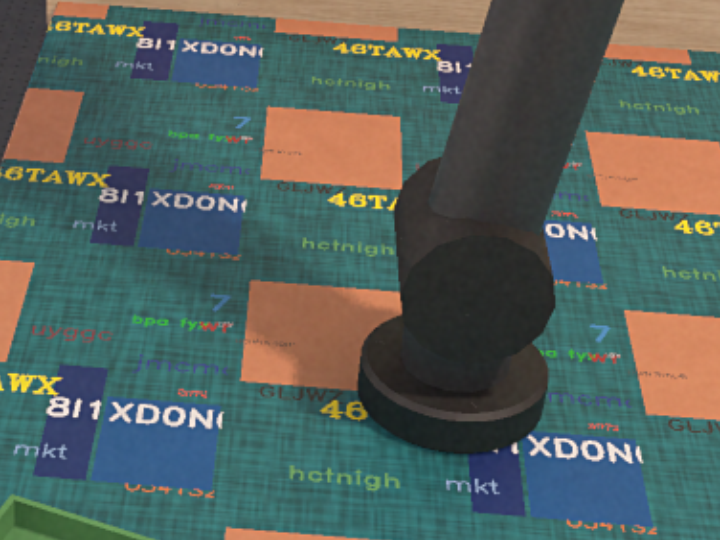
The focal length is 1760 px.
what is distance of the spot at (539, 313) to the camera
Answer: about 3.8 feet
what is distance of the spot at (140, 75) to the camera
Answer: about 5.4 feet
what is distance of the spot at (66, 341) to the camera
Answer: about 4.2 feet
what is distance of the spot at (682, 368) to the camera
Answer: about 4.4 feet
